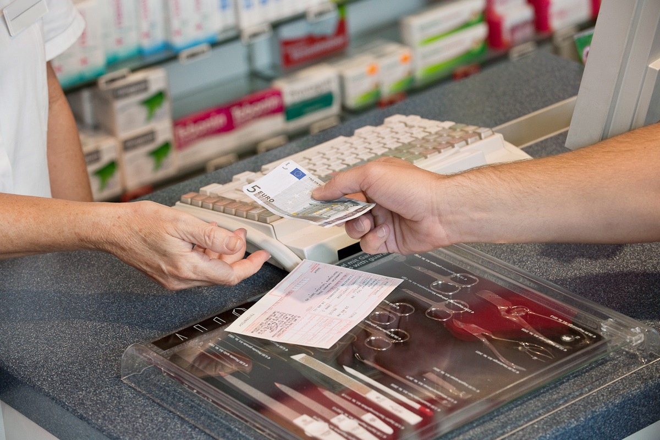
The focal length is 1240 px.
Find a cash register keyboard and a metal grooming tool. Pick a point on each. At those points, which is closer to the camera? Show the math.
Cash register keyboard: pixel (340, 157), depth ≈ 144.6 cm
Metal grooming tool: pixel (521, 344), depth ≈ 113.1 cm
Depths: 113.1 < 144.6
Closer: metal grooming tool
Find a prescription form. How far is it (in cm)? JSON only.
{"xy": [314, 304], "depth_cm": 121.4}
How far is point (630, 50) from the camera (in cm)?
127.5
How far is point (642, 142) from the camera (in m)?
1.212
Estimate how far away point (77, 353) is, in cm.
120.2
